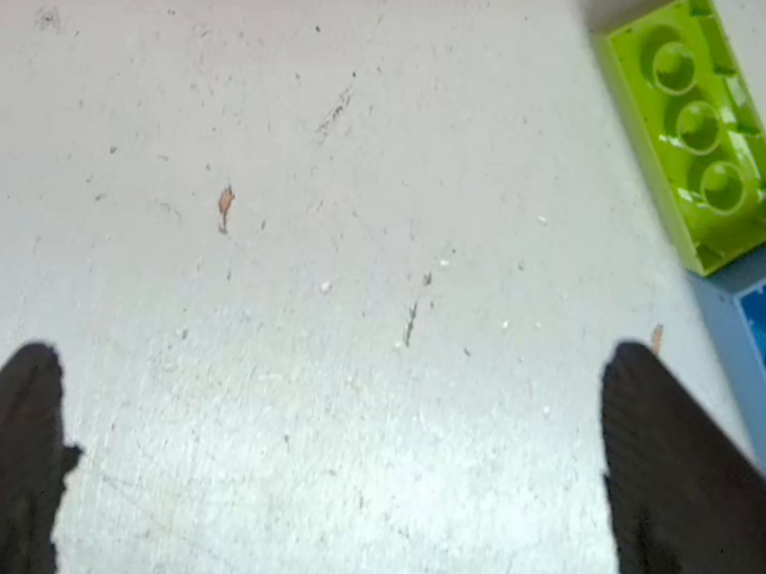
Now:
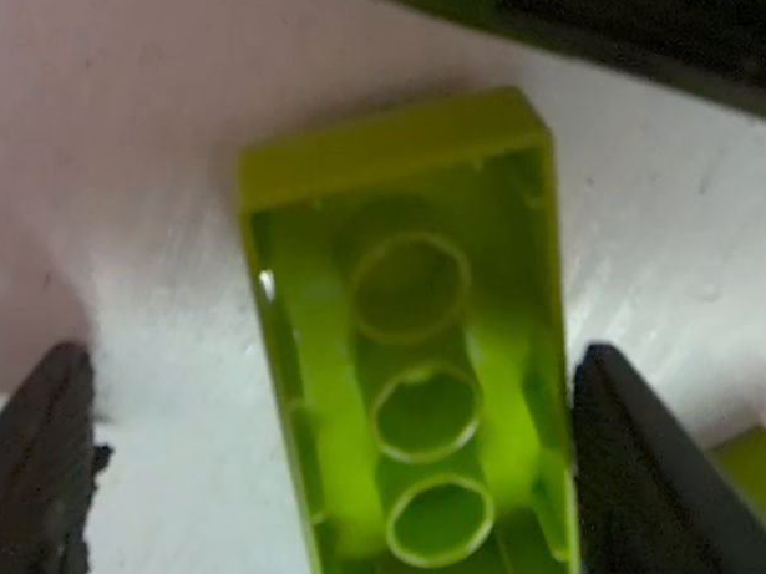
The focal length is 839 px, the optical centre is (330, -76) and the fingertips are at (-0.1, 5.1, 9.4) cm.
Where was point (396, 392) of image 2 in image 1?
[686, 120]
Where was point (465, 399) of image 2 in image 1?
[714, 120]
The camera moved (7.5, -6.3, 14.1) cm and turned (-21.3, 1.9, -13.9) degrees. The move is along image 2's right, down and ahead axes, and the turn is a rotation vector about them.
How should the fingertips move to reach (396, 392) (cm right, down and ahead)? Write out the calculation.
Same point in image 1: (686, 120)
Lens distortion: small
Without the rotation = (686, 120) rotated by (21.3, -1.9, 13.9) degrees = (625, -121)
Shift in y = -121 - 392 = -513 px
Pixels from centre = -121 - (-76) = -45 px
Depth = (focal length × move down - pixels from centre × move ahead) / shift = (839 × (-6.3) - (-45) × 14.1) / (-513) = (-5285.7 - (-634.5)) / (-513) = -4651.2 / (-513) = 9.1 cm
Right of the camera ≈ 0.7 cm
Down from the camera ≈ 4.7 cm
Offset = (right, down, depth) - fingertips = (0.7, 4.7, 9.1) - (-0.1, 5.1, 9.4) = (0.8, -0.4, -0.3) cm
Between the fingers? yes
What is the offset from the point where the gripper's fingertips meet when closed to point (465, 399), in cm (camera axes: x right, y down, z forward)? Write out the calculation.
Same point in image 1: (714, 120)
Lens distortion: small
Without the rotation = (714, 120) rotated by (21.3, -1.9, 13.9) degrees = (650, -114)
Shift in y = -114 - 399 = -513 px
Pixels from centre = -114 - (-76) = -38 px
Depth = (focal length × move down - pixels from centre × move ahead) / shift = (839 × (-6.3) - (-38) × 14.1) / (-513) = (-5285.7 - (-535.8)) / (-513) = -4749.9 / (-513) = 9.3 cm
Right of the camera ≈ 1.5 cm
Down from the camera ≈ 4.9 cm
Offset = (right, down, depth) - fingertips = (1.5, 4.9, 9.3) - (-0.1, 5.1, 9.4) = (1.6, -0.2, -0.1) cm
Between the fingers? yes
